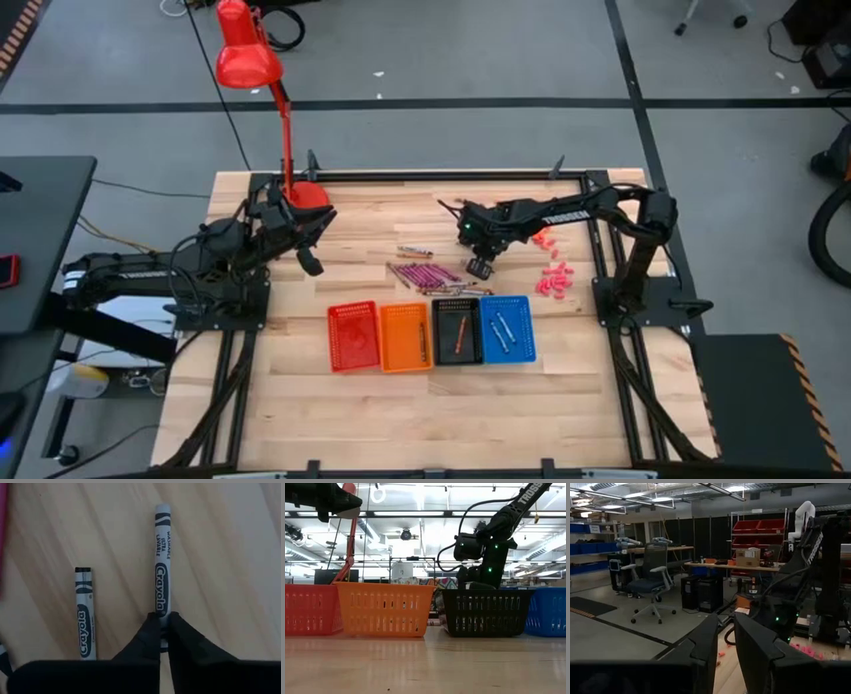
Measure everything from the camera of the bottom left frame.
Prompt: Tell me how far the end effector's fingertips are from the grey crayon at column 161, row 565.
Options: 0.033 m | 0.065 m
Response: 0.033 m

